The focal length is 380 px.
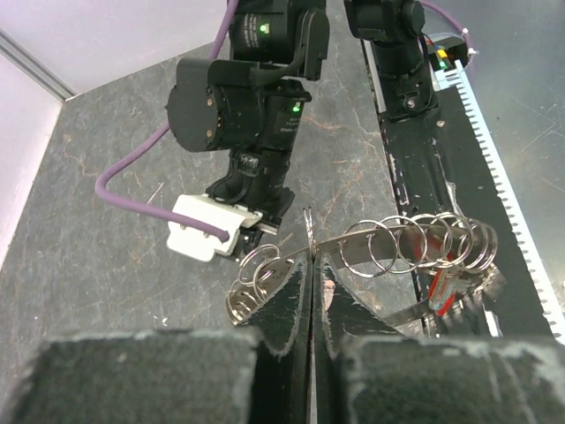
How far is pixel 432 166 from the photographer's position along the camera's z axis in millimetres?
469

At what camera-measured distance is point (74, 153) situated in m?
0.819

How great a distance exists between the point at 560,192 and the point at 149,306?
53.5cm

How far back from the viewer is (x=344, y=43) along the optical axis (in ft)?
2.137

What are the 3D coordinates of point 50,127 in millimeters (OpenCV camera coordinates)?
(-523, -191, 913)

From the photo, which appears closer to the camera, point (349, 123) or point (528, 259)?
point (528, 259)

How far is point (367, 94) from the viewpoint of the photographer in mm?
575

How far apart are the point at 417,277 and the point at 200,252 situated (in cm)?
24.2

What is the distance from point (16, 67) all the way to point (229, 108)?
84.8cm

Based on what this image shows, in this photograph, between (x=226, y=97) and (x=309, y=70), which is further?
(x=309, y=70)

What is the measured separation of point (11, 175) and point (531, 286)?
93.0 cm

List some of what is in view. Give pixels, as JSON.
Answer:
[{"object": "keyring", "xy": [397, 240]}, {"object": "small red tag", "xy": [447, 305]}]

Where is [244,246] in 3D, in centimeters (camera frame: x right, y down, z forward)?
(-3.3, 3.0, 33.9)

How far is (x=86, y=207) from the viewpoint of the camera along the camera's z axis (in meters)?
0.714

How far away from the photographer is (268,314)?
8.9cm

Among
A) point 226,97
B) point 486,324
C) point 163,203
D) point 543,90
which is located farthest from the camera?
point 163,203

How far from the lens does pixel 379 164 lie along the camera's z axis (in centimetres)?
50.4

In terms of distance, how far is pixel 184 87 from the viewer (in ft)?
0.937
